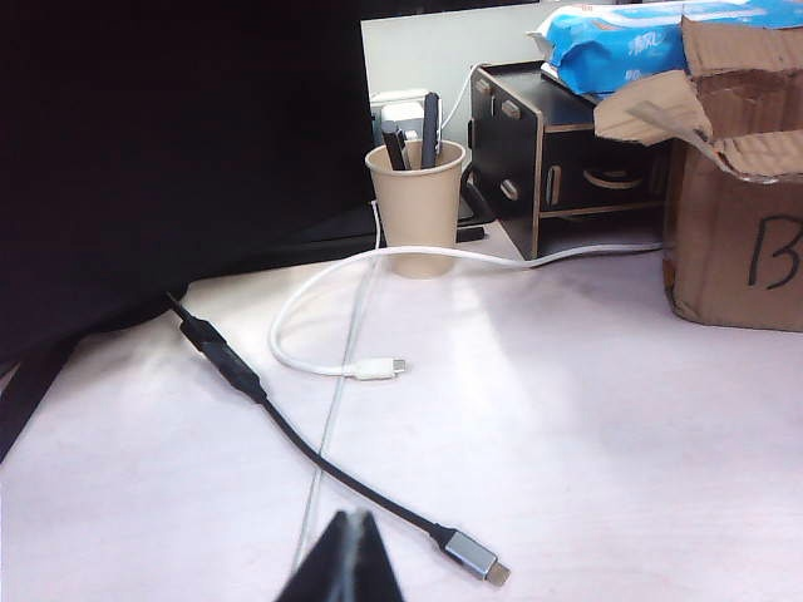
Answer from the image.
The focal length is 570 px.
depth of the box seen at column 734, row 225 = 333mm
the box seen at column 734, row 225 lateral position vs fingertips = 194mm right
